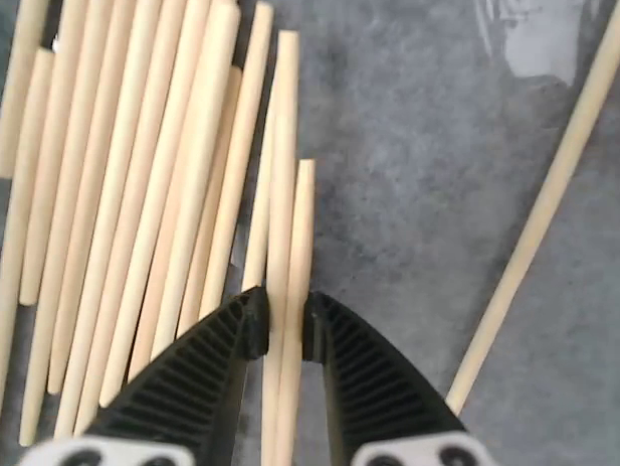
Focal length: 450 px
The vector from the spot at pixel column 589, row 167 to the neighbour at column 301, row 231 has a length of 8.4 cm.
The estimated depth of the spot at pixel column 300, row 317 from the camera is 12.6 cm.
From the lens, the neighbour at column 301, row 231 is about 12.0 cm away.
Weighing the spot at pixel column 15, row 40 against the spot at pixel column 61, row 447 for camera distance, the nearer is the spot at pixel column 61, row 447.
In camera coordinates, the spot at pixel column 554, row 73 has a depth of 12.0 cm.
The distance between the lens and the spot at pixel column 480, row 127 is 12.4 cm.
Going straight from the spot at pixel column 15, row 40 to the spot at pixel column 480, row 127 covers 12.3 cm.
